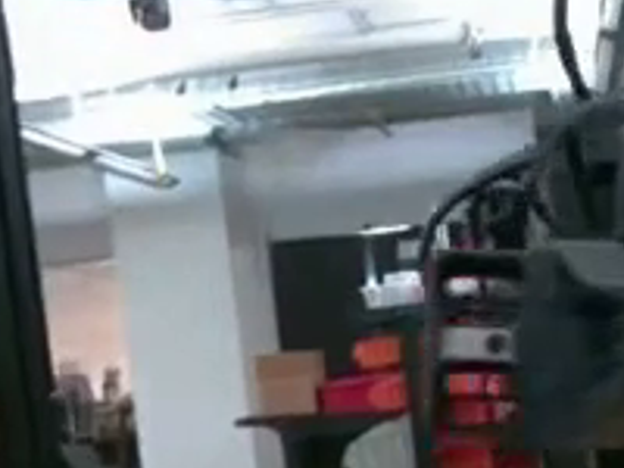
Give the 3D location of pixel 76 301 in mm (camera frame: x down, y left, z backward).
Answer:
(367, 1166, -5628)

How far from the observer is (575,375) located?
10.94 inches

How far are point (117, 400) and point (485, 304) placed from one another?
17.633 ft

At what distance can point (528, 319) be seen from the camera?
28.7 centimetres

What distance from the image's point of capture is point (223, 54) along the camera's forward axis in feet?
16.104

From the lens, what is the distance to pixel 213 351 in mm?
5447

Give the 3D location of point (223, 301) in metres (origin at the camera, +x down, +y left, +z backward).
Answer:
(0.357, 0.428, -5.466)

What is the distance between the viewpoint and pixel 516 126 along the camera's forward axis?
5231 millimetres

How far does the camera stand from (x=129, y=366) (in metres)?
5.519

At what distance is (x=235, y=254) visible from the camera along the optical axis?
215.26 inches

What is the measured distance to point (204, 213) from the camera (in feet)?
18.189

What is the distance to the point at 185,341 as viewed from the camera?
215.83 inches

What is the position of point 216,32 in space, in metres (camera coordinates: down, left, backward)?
(-0.886, 0.385, -4.912)
